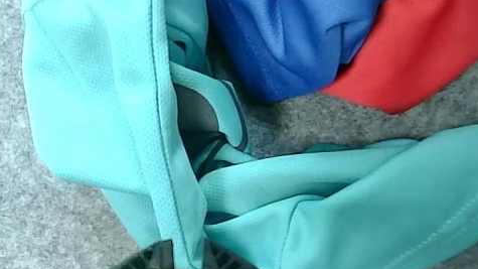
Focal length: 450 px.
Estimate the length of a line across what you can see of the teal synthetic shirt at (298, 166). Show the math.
Actual span ~ 20.1 cm
Edges: (22, 2), (450, 257)
Span in pixels = sqrt((450 - 22)**2 + (257 - 2)**2) = 498 px
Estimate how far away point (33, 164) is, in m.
0.255
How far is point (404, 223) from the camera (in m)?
0.181
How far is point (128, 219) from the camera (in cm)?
20.1
